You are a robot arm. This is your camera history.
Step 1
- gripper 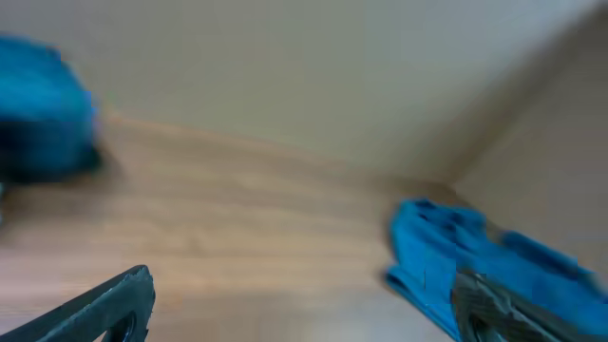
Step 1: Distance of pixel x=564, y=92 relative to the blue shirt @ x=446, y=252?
The blue shirt @ x=446, y=252 and pixel x=564, y=92 sit about 64.1 cm from each other.

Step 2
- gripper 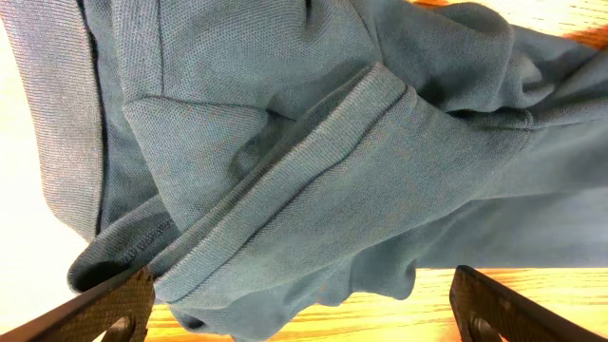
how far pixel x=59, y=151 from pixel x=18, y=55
The real-world distance between pixel x=59, y=151 and pixel x=18, y=55 is approximately 4.9 cm.

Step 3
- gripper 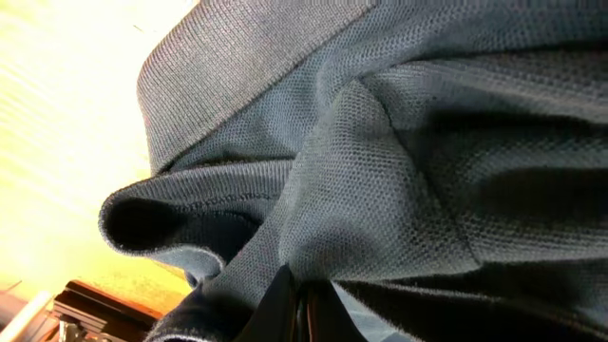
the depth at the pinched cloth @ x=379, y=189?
Relative to the camera, the pinched cloth @ x=379, y=189 sits at a depth of 7.7 cm.

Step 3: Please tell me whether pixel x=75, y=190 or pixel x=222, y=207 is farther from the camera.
Of pixel x=75, y=190 and pixel x=222, y=207, the one with the larger depth is pixel x=75, y=190.

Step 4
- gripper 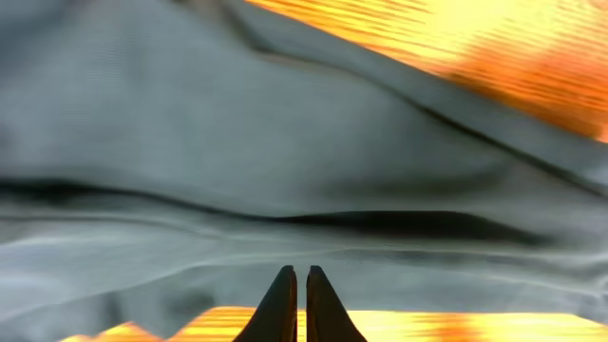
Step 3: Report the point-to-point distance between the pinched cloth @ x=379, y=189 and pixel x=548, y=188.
The real-world distance between the pinched cloth @ x=379, y=189 and pixel x=548, y=188 is approximately 4.1 cm.

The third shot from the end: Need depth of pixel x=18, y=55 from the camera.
Pixel x=18, y=55 sits 14.5 cm from the camera.

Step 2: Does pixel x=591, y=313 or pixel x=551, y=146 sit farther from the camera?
Between pixel x=591, y=313 and pixel x=551, y=146, the one lying at greater depth is pixel x=591, y=313.

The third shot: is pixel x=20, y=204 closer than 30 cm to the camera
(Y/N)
Y

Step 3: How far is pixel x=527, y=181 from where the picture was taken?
The camera is separated from pixel x=527, y=181 by 7.6 cm.

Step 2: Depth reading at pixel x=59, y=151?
The depth at pixel x=59, y=151 is 16.7 cm.

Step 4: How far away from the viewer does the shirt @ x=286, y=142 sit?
The z-distance from the camera to the shirt @ x=286, y=142 is 17.7 cm.

